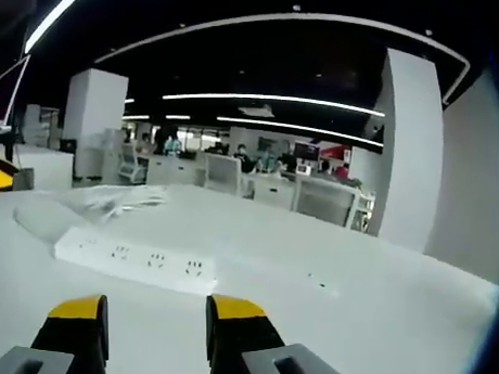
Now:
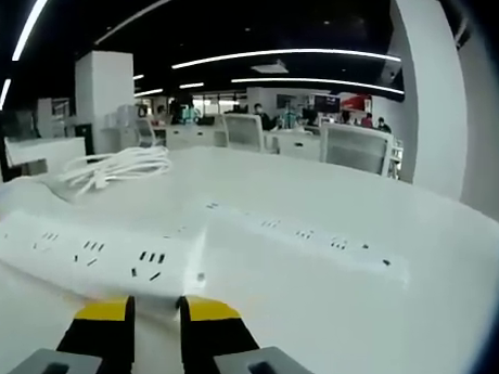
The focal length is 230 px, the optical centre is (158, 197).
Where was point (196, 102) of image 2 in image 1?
[180, 134]
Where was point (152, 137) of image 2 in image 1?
[134, 163]
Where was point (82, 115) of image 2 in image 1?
[69, 130]
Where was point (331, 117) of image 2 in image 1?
[309, 165]
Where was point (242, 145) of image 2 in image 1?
[220, 185]
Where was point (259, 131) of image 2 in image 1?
[238, 174]
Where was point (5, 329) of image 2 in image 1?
hidden
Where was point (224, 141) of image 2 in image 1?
[203, 178]
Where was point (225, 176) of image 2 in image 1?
[211, 217]
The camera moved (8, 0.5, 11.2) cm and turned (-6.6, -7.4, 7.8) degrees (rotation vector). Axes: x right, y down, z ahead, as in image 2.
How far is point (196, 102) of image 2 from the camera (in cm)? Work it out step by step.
Same point in image 1: (180, 134)
Lens distortion: too large to triangulate
Depth ≈ 513.8 cm
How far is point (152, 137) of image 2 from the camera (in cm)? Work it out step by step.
Same point in image 1: (134, 163)
Lens distortion: small
Without the rotation = (134, 163) rotated by (6.6, 7.4, -7.8) degrees = (157, 137)
Parallax in x = 157 − 152 = 5 px, too small to triangulate
Depth ≈ 330.5 cm
